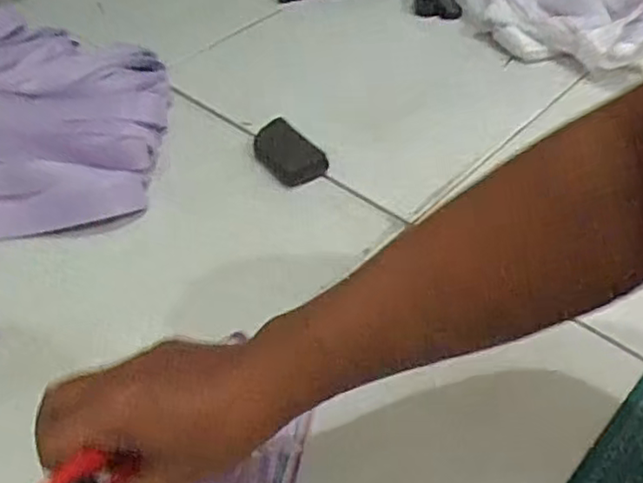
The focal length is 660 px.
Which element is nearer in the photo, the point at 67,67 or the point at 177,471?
the point at 177,471

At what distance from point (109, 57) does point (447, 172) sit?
0.461 metres

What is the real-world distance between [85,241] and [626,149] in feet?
1.505

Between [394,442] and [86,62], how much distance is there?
1.791 feet

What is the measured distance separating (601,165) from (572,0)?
0.611 metres

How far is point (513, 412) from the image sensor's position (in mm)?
504

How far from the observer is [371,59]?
85.9 centimetres

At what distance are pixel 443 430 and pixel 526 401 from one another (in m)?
0.067

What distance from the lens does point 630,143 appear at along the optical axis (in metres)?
0.297

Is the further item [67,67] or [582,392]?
[67,67]

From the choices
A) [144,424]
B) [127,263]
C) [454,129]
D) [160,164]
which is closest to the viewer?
[144,424]

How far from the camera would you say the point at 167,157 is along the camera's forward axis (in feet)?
2.133

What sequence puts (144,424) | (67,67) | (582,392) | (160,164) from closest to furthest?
(144,424)
(582,392)
(160,164)
(67,67)

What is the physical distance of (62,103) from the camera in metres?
0.676

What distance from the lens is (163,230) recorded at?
0.601 meters

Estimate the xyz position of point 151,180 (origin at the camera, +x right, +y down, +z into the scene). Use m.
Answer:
(-0.164, -0.059, 0.634)

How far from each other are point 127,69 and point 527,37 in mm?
475

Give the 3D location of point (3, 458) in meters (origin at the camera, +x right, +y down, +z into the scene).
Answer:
(-0.220, 0.150, 0.454)

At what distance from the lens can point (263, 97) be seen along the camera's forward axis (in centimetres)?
87.5

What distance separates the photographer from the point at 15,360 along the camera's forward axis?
20.05 inches

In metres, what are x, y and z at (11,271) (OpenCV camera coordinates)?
(-0.265, 0.026, 0.561)

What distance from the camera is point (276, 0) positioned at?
0.941 m

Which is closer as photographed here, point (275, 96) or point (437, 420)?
point (437, 420)
